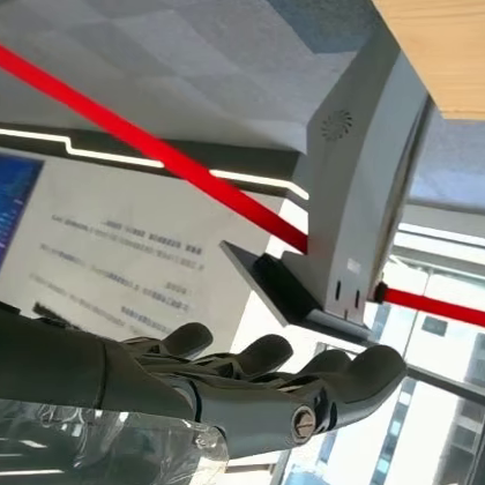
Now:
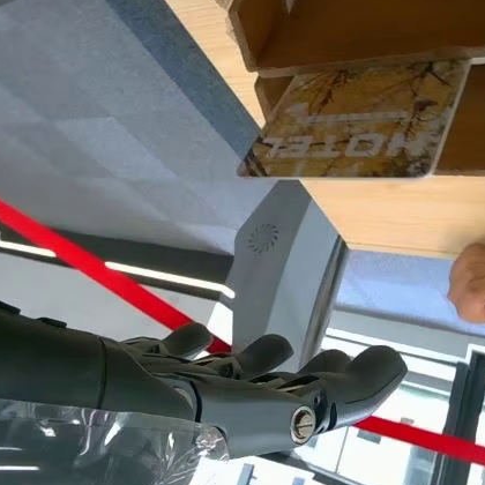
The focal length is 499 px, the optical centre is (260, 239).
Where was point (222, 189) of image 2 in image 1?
[288, 81]
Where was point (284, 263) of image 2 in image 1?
[360, 151]
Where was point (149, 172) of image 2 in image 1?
[211, 68]
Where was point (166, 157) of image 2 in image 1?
[229, 50]
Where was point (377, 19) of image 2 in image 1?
out of view
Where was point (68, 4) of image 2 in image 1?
out of view
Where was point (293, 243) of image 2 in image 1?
[370, 129]
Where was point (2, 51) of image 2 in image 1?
out of view
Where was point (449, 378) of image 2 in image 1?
out of view
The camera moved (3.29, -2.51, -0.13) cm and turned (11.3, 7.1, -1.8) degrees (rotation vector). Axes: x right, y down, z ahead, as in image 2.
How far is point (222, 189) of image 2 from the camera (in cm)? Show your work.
Same point in image 1: (288, 81)
Lens distortion: small
With the camera's turn undone = (288, 81) rotated by (-11.3, -7.1, 1.8) degrees = (229, 184)
Disparity in x = 229 − 222 = 7 px, too small to triangulate
Depth by eye ≈ 243.7 cm
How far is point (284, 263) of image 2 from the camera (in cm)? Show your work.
Same point in image 1: (360, 151)
Lens distortion: small
With the camera's turn undone = (360, 151) rotated by (-11.3, -7.1, 1.8) degrees = (297, 253)
Disparity in x = 297 − 284 = 13 px
Pixels from centre = 297 − 260 = 37 px
Depth = (focal length × move right − pixels from centre × move ahead) ÷ disparity = (499 × 3.29 − 37 × (-0.13)) ÷ 13 = (1641.71 − (-4.81)) ÷ 13 = 1646.52 ÷ 13 = 126.7 cm
